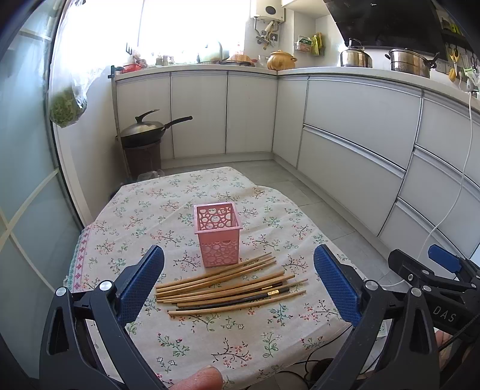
* **grip width for the pink lattice holder @ (x=217, y=222) (cm):** 6.8
* **the pink lattice holder @ (x=217, y=222) tip-to-tip length (cm):** 11.9
* **farther from viewpoint the wooden chopstick @ (x=267, y=301) vs the pink lattice holder @ (x=217, y=222):** pink lattice holder
